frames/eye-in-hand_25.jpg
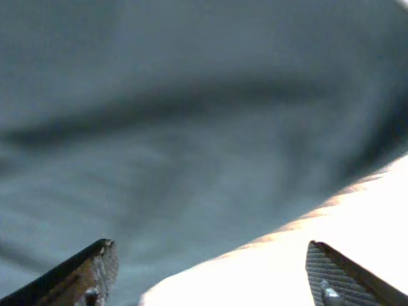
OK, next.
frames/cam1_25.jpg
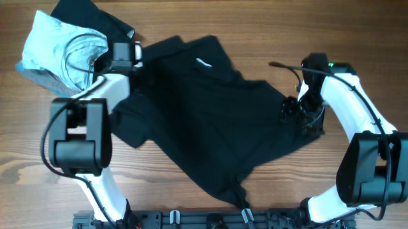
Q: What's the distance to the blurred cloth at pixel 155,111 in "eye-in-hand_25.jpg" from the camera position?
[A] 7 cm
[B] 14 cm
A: B
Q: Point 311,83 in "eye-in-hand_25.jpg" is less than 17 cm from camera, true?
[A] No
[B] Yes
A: B
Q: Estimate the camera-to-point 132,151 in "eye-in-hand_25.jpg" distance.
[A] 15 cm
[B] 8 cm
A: A
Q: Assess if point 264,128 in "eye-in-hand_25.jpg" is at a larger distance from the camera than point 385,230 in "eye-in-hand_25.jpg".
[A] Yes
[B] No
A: B
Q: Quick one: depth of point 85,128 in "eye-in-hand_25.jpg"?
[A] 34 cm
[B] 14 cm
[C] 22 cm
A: B
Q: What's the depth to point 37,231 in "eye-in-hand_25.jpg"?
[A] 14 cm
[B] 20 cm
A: B
